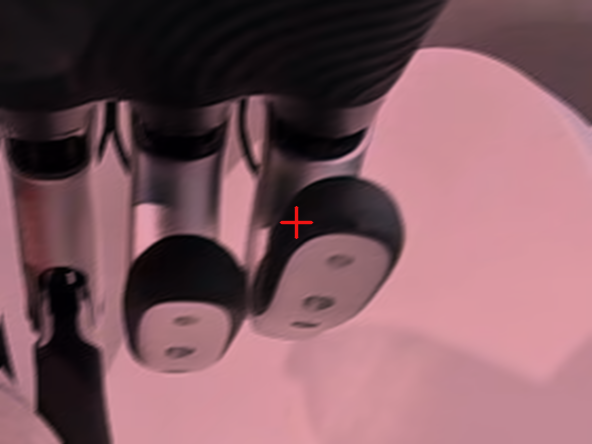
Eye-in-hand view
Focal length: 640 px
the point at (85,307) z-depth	120 mm.
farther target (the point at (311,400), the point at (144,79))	The point at (311,400).
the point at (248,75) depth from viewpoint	69 mm.
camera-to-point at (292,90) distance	77 mm.
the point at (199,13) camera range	57 mm.
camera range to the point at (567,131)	307 mm.
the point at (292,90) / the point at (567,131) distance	255 mm.
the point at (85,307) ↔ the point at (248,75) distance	70 mm.
